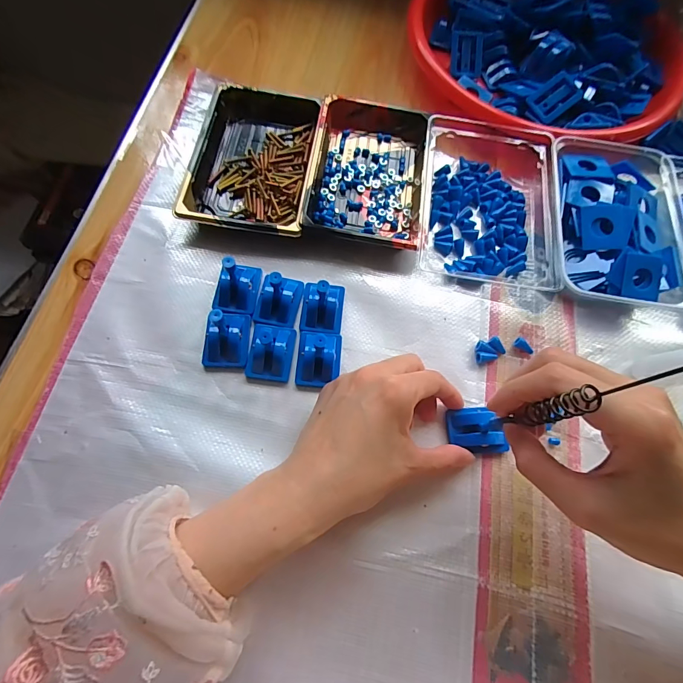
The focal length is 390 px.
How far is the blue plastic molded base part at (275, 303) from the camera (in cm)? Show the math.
Opposite edges: (279, 272), (264, 324)
Actual size ~ 4.3 cm
Size in the image = sqrt((279 - 264)**2 + (324 - 272)**2) = 54 px
Depth = focal length * actual size / size in the image = 390 * 4.3 / 54 = 31.1 cm
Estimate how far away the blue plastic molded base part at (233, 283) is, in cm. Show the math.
Opposite edges: (233, 258), (221, 311)
Actual size ~ 4.3 cm
Size in the image = sqrt((233 - 221)**2 + (311 - 258)**2) = 54 px
Depth = focal length * actual size / size in the image = 390 * 4.3 / 54 = 31.1 cm
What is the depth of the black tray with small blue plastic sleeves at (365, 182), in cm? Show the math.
Opposite edges: (382, 105), (357, 238)
Actual size ~ 12.7 cm
Size in the image = sqrt((382 - 357)**2 + (238 - 105)**2) = 135 px
Depth = focal length * actual size / size in the image = 390 * 12.7 / 135 = 36.7 cm
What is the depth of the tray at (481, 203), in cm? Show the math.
Opposite edges: (482, 123), (482, 282)
Actual size ~ 14.6 cm
Size in the image = 282 - 123 = 159 px
Depth = focal length * actual size / size in the image = 390 * 14.6 / 159 = 35.8 cm
